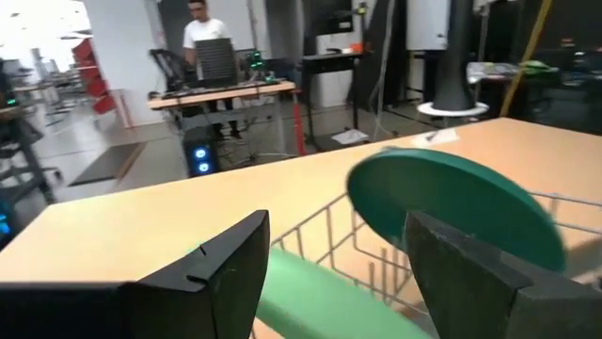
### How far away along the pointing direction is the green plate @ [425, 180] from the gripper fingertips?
About 20.3 cm

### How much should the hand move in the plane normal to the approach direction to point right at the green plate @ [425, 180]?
Right 11.8 cm / down 6.2 cm

